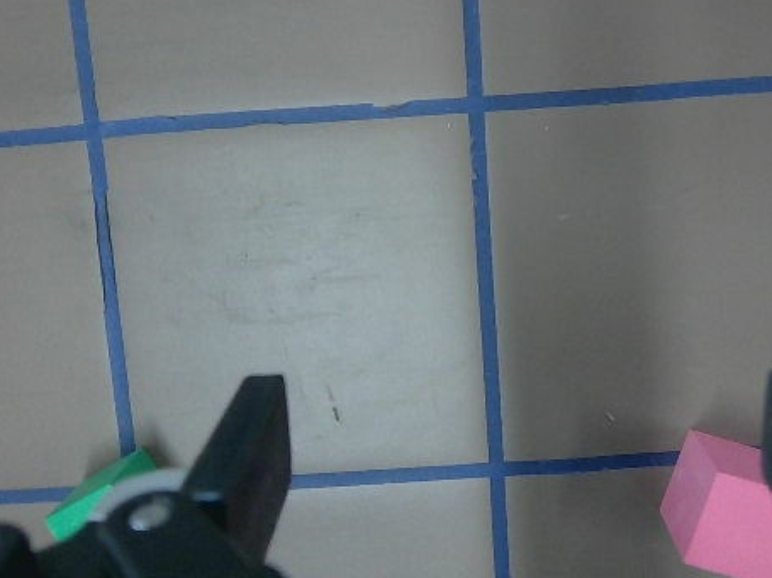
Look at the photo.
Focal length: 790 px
<question>State the gripper-frame displacement from the fingertips to the pink cube.</question>
<answer>right 13 centimeters; down 21 centimeters; forward 26 centimeters</answer>
